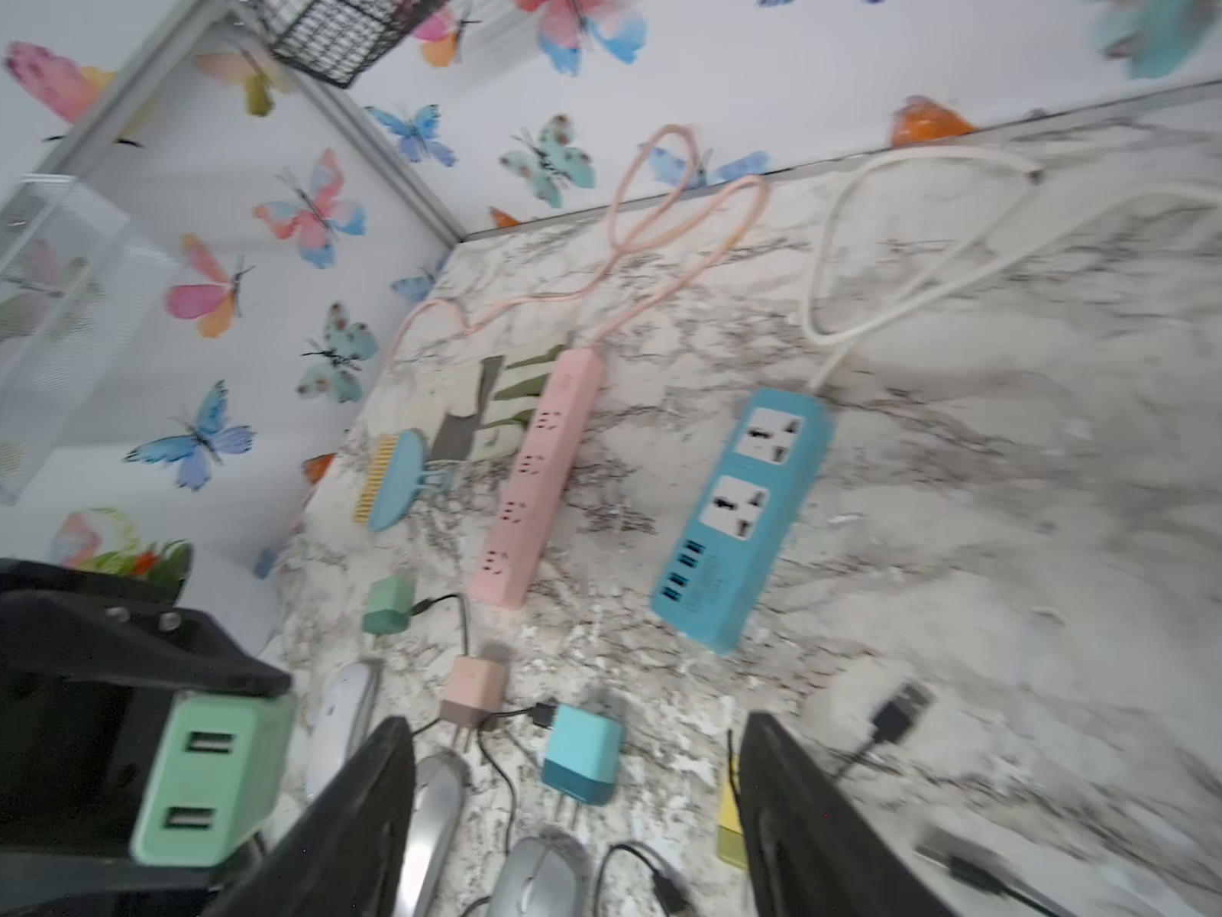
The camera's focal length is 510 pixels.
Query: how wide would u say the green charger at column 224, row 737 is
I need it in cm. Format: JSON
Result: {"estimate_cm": 3.4}
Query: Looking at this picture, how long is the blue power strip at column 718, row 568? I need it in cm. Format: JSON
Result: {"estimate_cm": 15.8}
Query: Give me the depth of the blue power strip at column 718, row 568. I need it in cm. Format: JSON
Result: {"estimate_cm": 30.7}
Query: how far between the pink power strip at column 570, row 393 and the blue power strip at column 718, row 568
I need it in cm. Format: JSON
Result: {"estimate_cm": 21.0}
